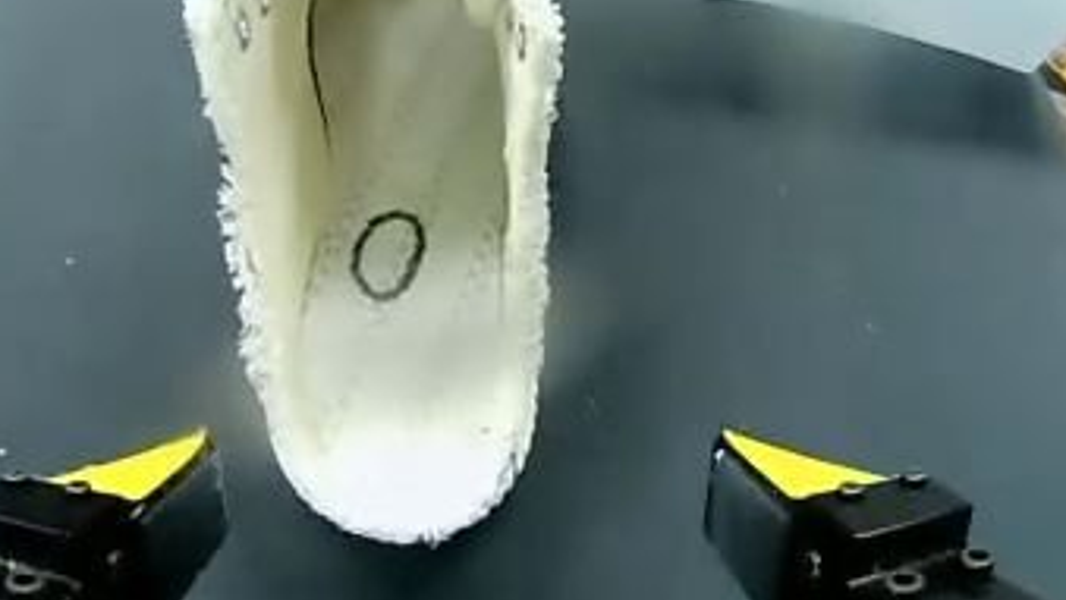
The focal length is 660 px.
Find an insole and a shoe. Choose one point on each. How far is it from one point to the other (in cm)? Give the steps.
Insole: at (400, 315), depth ≈ 20.3 cm
Shoe: at (375, 32), depth ≈ 25.9 cm
Gap across the image ≈ 10.6 cm
Depth gap = 25.9 − 20.3 = 5.6 cm
Straight-line distance = √(gap across the image² + depth gap²) = √(10.6² + 5.6²) = 12.0 cm
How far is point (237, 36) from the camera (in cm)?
14.9
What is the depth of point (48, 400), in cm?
18.2
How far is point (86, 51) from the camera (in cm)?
25.1
